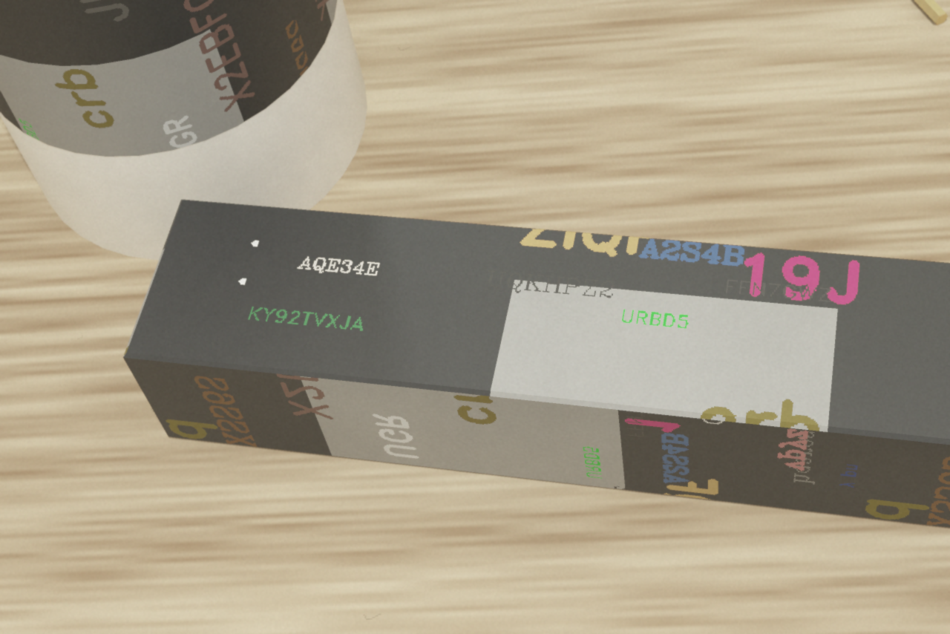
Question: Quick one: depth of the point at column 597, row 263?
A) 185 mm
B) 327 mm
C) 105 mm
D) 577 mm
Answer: B) 327 mm

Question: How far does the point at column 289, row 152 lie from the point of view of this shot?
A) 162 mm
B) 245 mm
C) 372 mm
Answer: C) 372 mm

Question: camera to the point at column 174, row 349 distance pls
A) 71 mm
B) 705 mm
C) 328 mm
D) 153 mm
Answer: C) 328 mm

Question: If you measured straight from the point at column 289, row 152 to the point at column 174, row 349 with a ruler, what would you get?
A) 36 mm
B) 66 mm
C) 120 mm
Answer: B) 66 mm

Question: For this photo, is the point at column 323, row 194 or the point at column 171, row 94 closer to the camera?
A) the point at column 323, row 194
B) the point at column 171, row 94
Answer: B) the point at column 171, row 94

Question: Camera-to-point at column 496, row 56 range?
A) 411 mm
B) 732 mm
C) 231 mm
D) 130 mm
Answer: A) 411 mm

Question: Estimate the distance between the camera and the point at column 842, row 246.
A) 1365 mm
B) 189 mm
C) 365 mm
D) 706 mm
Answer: C) 365 mm

